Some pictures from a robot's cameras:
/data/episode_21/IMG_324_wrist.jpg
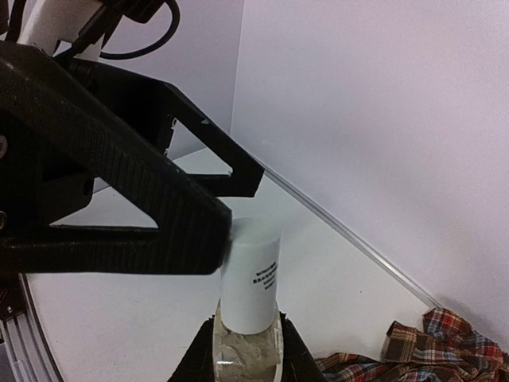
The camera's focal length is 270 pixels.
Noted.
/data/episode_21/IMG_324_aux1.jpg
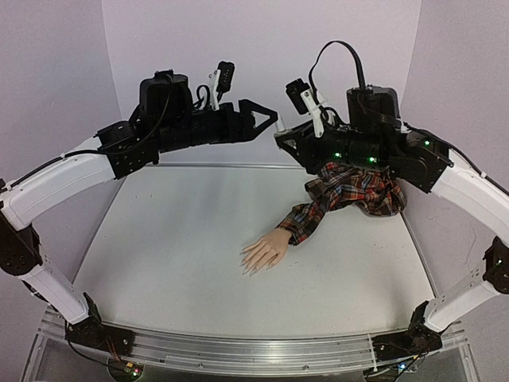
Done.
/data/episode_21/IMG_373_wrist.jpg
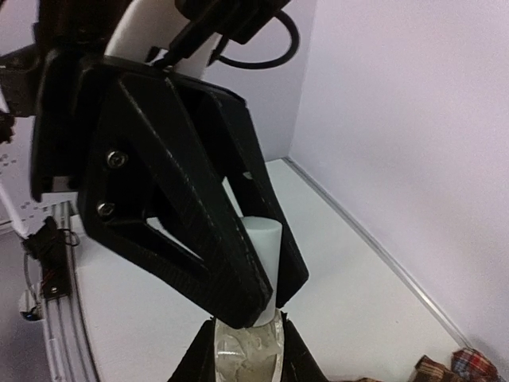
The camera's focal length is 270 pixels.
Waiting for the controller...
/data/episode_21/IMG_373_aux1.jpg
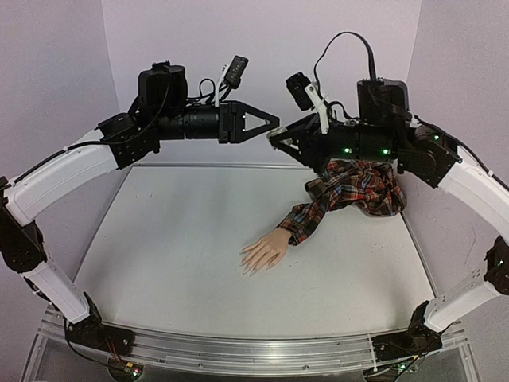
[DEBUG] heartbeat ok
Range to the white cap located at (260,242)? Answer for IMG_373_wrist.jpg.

0.072 m

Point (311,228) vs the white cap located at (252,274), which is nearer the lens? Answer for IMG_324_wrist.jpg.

the white cap located at (252,274)

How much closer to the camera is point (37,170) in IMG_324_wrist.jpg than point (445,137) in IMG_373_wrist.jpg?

0.410 m

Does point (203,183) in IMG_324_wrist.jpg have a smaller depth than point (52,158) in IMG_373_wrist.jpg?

no

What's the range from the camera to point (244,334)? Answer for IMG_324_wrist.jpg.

0.072 m

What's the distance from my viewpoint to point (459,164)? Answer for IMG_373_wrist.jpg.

0.456 m

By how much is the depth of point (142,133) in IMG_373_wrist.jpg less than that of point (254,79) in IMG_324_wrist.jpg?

0.703 m

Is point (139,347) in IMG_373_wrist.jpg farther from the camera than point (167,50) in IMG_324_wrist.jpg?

no

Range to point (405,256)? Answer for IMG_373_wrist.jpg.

0.635 m

